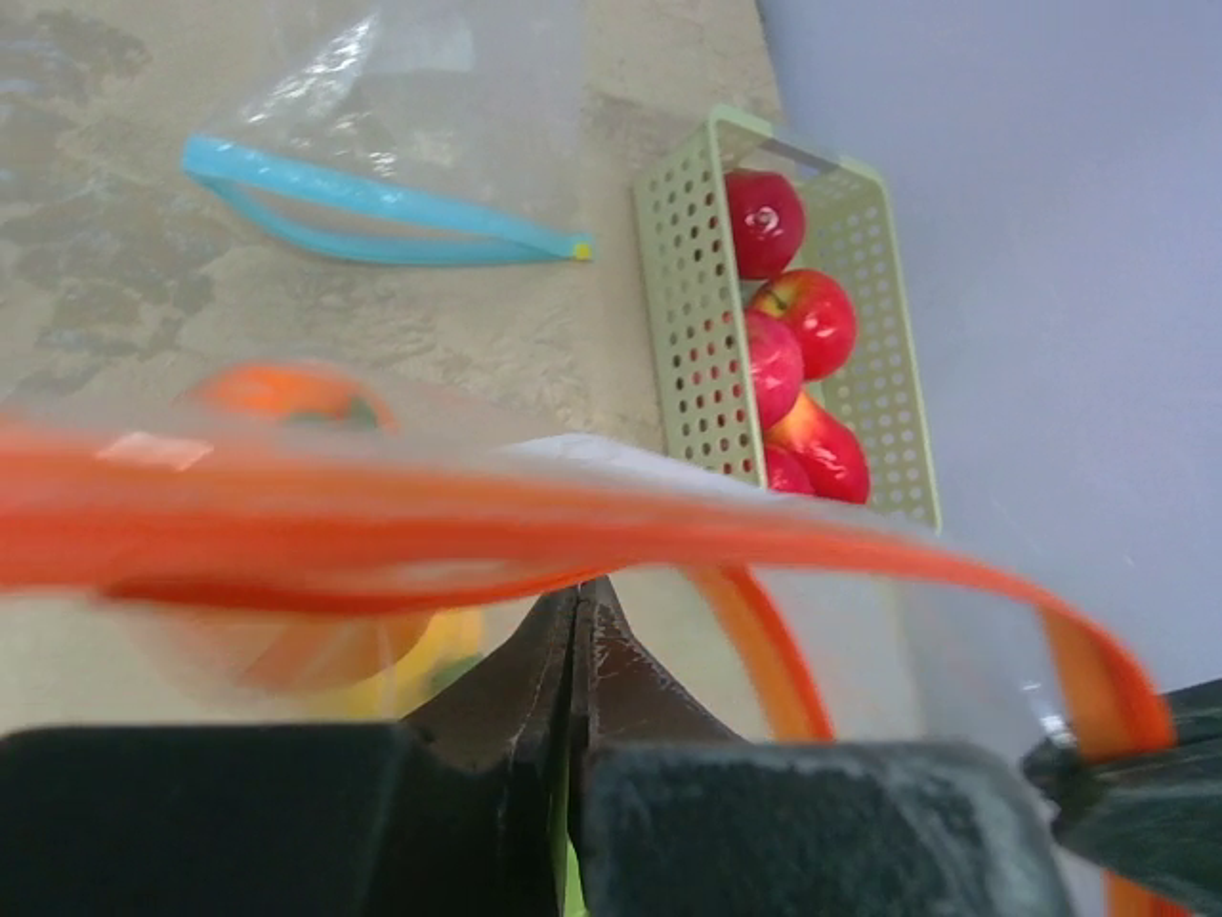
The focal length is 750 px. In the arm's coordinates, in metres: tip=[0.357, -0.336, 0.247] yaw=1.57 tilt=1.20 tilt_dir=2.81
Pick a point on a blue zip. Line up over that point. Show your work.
Blue zip: pixel (382, 201)
Spot straight below the gripper: (251, 624)
Gap right in the image ≈ 0.009 m
Gap up in the image ≈ 0.166 m
Image right, in the arm's axes = (cos(yaw), sin(yaw)) = (cos(1.57), sin(1.57)) = (0.001, 1.000)
Image up, in the arm's axes = (-sin(yaw), cos(yaw)) = (-1.000, 0.001)
Move = gap right × image right + gap up × image up = 0.009 × (0.001, 1.000) + 0.166 × (-1.000, 0.001) = (-0.166, 0.009) m
New position = tip + move = (0.357, -0.336) + (-0.166, 0.009) = (0.191, -0.327) m
Length of the move = √((-0.166)² + 0.009²) = 0.166 m
Lined up before the move (within 0.02 m)? 0.166 ≥ 0.02, so no
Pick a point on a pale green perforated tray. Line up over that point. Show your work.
Pale green perforated tray: pixel (680, 287)
Spot straight below the gripper: (251, 624)
Gap right in the image ≈ 0.221 m
Gap up in the image ≈ 0.215 m
Image right, in the arm's axes = (cos(yaw), sin(yaw)) = (cos(1.57), sin(1.57)) = (0.001, 1.000)
Image up, in the arm's axes = (-sin(yaw), cos(yaw)) = (-1.000, 0.001)
Move = gap right × image right + gap up × image up = 0.221 × (0.001, 1.000) + 0.215 × (-1.000, 0.001) = (-0.215, 0.221) m
New position = tip + move = (0.357, -0.336) + (-0.215, 0.221) = (0.142, -0.115) m
Length of the move = √((-0.215)² + 0.221²) = 0.308 m
Lined up before the move (within 0.02 m)? 0.308 ≥ 0.02, so no
